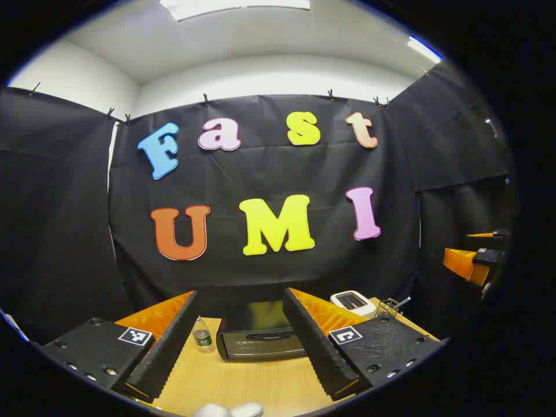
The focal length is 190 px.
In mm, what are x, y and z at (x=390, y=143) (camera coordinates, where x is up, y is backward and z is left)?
(417, -863, -668)

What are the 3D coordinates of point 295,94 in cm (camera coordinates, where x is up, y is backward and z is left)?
(83.7, -98.7, -15.3)

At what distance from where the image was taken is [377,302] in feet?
2.283

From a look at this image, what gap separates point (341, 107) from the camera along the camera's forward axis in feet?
3.144

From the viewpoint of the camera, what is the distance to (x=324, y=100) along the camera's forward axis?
0.966 metres

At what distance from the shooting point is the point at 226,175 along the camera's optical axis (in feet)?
2.779

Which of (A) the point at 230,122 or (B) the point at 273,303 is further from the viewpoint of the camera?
(A) the point at 230,122

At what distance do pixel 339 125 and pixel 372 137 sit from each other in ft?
0.693

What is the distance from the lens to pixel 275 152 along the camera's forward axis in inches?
35.09

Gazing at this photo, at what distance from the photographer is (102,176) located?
60.1 cm

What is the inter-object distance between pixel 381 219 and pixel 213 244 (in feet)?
2.791

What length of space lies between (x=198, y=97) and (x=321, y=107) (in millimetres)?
766

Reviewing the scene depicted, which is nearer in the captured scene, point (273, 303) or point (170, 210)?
point (273, 303)

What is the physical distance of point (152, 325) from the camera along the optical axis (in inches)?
2.72

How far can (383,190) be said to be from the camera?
0.862 m

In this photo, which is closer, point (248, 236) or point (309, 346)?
point (309, 346)

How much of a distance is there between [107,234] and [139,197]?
0.923 feet

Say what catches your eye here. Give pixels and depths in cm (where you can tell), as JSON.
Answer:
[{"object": "small wire rack", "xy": [387, 307]}, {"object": "small plastic bottle", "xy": [203, 336], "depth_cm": 39.8}, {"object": "horizontal handle bar", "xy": [269, 336], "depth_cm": 36.2}, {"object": "white toaster", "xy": [353, 302], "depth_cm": 54.4}, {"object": "wooden table", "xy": [245, 386]}]
